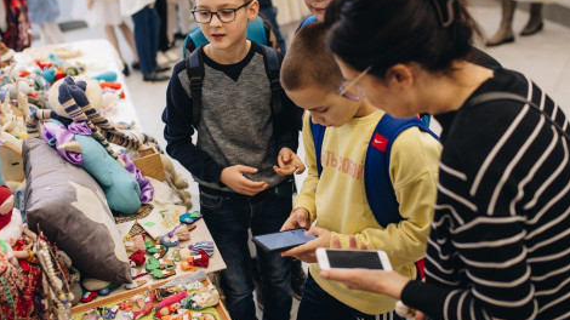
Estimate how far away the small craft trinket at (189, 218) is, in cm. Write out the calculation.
Opposite edges: (179, 219), (202, 217)
Actual size ~ 9.0 cm
Apparent size = sqrt((202 - 179)**2 + (219 - 217)**2) = 23 px
Focal length ~ 570 px
Distance = focal length * actual size / apparent size = 570 * 9.0 / 23 = 223.0 cm
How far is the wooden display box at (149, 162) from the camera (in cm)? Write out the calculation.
Opposite edges: (150, 147), (150, 178)
Actual size ~ 14.4 cm
Apparent size = 178 - 147 = 31 px
Distance = focal length * actual size / apparent size = 570 * 14.4 / 31 = 264.8 cm
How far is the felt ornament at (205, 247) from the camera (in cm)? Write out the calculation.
Opposite edges: (191, 245), (214, 252)
Actual size ~ 8.6 cm
Apparent size = sqrt((214 - 191)**2 + (252 - 245)**2) = 24 px
Distance = focal length * actual size / apparent size = 570 * 8.6 / 24 = 204.2 cm
